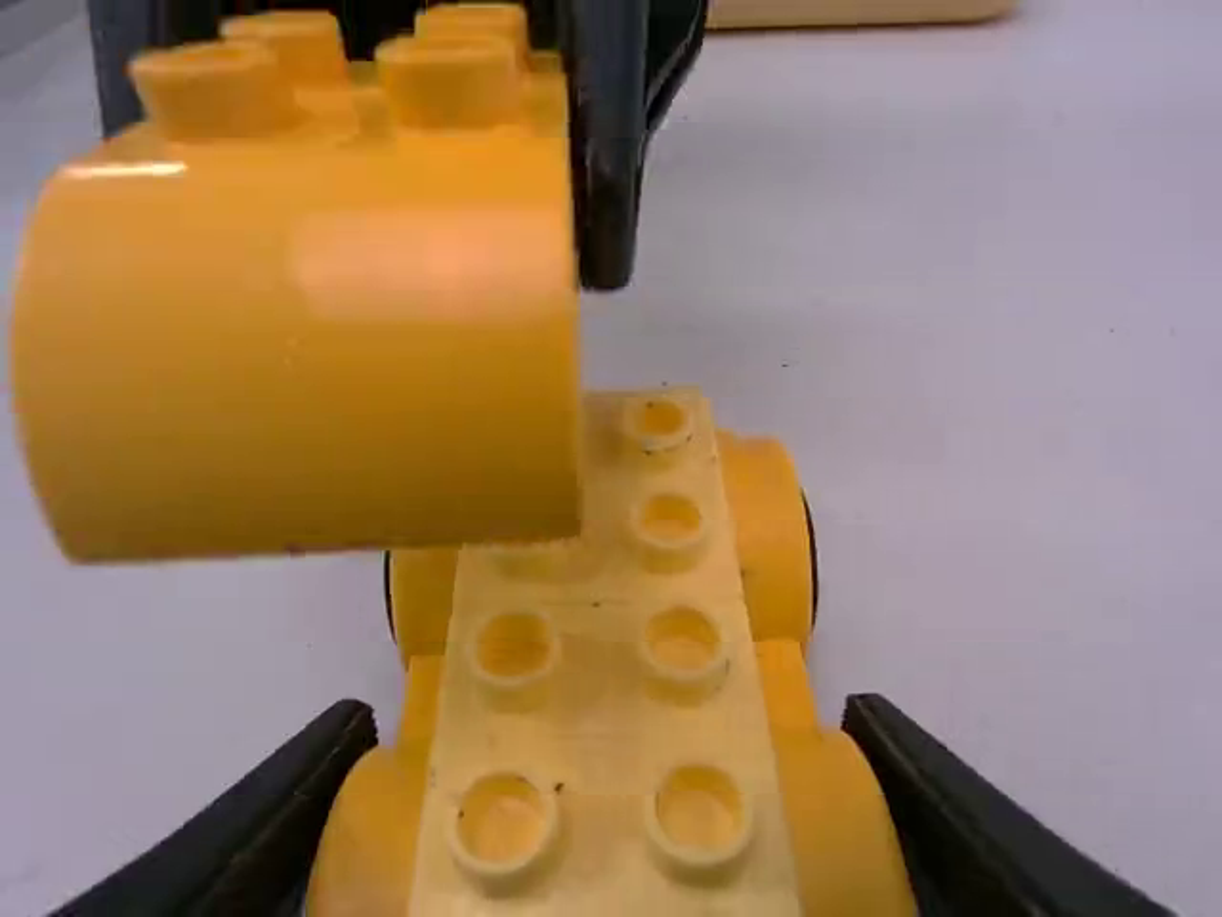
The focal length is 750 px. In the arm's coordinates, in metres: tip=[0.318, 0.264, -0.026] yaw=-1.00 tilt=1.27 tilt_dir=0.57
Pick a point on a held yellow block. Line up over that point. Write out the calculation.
Held yellow block: at (316, 344)
Going straight down, the gripper lands at: (618, 742)
Offset right in the image ≈ -0.015 m
Offset up in the image ≈ -0.009 m (as if seen from straight overhead; perspective puts the point's pixel above the landing spot)
Image right, in the arm's axes = (cos(yaw), sin(yaw)) = (cos(-1.00), sin(-1.00)) = (0.540, -0.841)
Image up, in the arm's axes = (-sin(yaw), cos(yaw)) = (0.841, 0.540)
Move = offset right * image right + offset up * image up = -0.015 * (0.540, -0.841) + (-0.009) * (0.841, 0.540) = (-0.016, 0.008) m
New position = tip + move = (0.318, 0.264) + (-0.016, 0.008) = (0.302, 0.272) m
Distance to move = sqrt((-0.016)^2 + 0.008^2) = 0.018 m
Already lined up (within 0.02 m)? 0.018 < 0.02, so yes
